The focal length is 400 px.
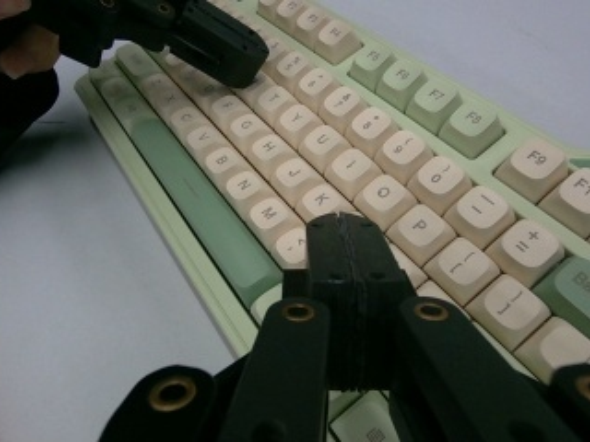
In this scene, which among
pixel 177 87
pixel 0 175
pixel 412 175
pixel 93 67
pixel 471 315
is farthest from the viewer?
pixel 0 175

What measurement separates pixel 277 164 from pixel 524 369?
11.5cm

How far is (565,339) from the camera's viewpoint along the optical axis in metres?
0.111

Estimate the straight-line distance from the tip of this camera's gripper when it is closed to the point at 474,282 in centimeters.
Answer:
5.0

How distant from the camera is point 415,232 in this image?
0.457 ft

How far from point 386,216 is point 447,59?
13.5 cm

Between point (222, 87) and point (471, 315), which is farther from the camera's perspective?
point (222, 87)

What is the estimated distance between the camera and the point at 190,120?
0.195 m

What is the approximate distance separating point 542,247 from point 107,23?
0.179m

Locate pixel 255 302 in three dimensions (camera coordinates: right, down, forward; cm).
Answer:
(-1.4, 2.9, 14.0)

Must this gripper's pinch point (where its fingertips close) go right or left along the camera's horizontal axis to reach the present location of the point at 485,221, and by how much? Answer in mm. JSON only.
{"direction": "right", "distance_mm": 53}

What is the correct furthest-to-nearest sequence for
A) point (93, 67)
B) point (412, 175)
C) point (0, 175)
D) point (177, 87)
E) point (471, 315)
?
point (0, 175)
point (177, 87)
point (93, 67)
point (412, 175)
point (471, 315)

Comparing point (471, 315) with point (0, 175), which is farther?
point (0, 175)

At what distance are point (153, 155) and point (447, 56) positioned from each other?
6.80 inches

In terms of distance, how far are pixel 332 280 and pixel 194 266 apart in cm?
9.7

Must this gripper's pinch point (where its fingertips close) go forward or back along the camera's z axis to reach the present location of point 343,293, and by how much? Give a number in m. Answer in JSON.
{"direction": "back", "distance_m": 0.038}

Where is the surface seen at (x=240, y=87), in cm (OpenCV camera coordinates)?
(-2.6, -6.4, 19.1)

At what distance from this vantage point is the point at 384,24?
258 mm

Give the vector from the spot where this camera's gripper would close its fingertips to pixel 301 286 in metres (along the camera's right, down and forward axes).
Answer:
(-0.010, 0.007, -0.027)

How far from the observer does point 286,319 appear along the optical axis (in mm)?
67

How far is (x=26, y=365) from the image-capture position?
0.173 m

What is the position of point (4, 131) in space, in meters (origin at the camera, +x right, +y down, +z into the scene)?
(-0.156, -0.048, 0.218)

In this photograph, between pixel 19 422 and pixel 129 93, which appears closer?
pixel 19 422

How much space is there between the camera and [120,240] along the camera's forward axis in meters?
0.201

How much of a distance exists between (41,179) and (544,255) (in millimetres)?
256

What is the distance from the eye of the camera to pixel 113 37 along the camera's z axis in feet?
0.553

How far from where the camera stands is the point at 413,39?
244 mm
